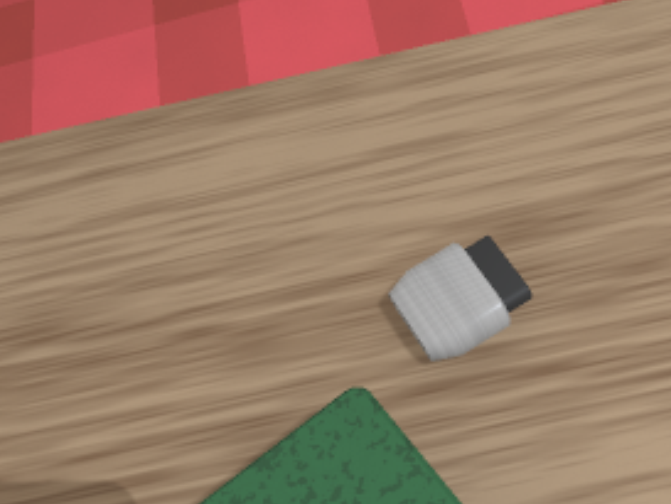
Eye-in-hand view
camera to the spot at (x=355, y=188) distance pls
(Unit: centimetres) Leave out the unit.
23.6
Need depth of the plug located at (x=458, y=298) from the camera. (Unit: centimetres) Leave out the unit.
20.2
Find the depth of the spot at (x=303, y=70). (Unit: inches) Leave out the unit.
10.3
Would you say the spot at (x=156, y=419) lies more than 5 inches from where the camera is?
yes
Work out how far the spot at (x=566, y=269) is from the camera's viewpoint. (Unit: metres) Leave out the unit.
0.209
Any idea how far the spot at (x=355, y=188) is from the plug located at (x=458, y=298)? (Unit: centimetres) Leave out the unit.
4.7
